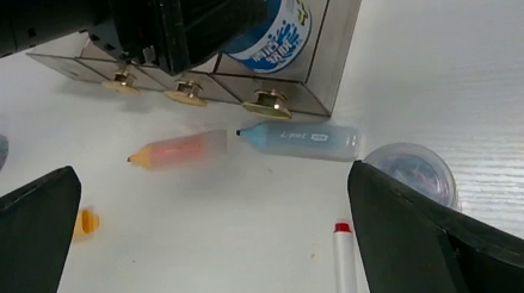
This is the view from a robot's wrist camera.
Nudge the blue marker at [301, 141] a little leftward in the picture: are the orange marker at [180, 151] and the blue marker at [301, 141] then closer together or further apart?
closer together
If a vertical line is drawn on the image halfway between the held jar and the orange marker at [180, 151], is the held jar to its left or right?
right
